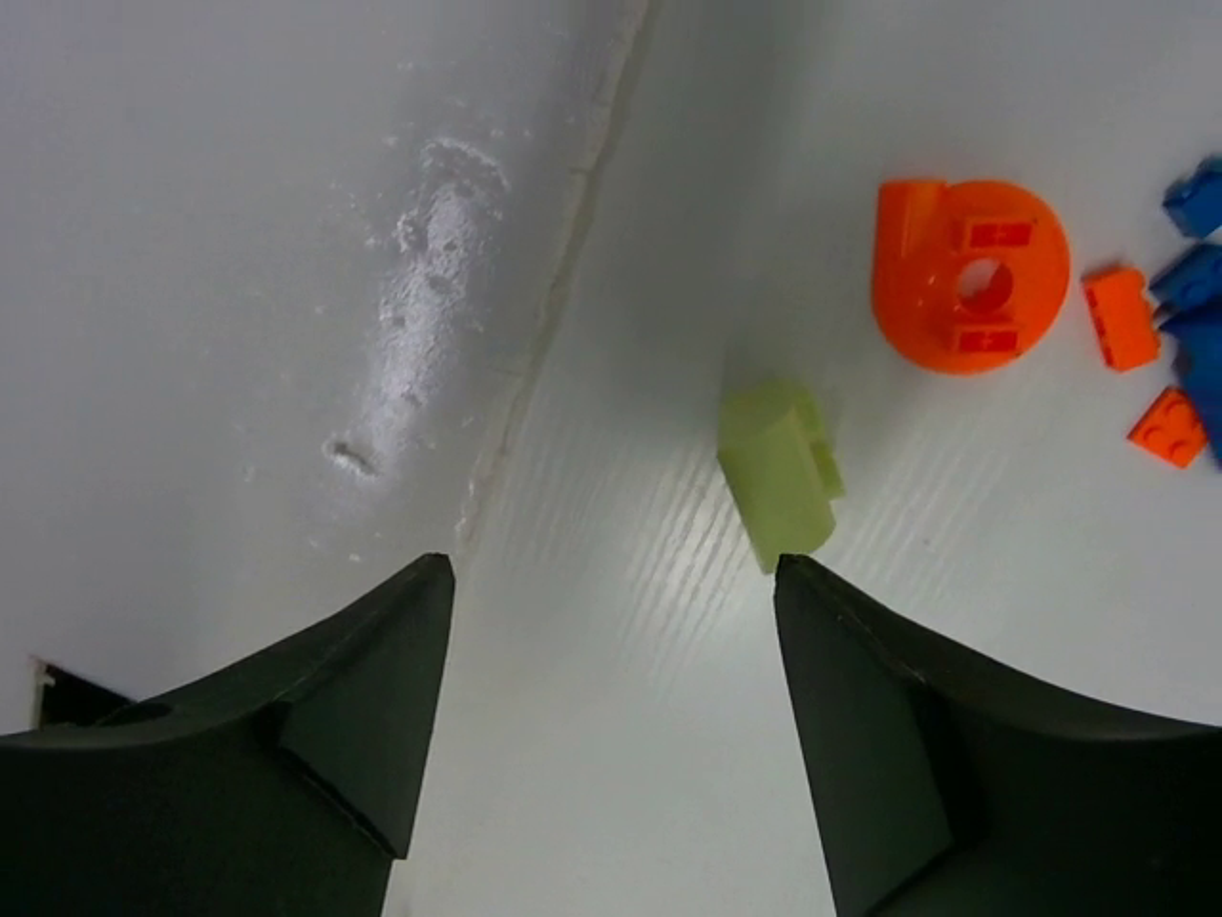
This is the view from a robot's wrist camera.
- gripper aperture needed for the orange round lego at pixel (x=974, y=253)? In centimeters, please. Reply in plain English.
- Close to 5 cm.
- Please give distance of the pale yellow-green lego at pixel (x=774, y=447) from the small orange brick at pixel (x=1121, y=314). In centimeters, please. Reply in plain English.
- About 9 cm apart.
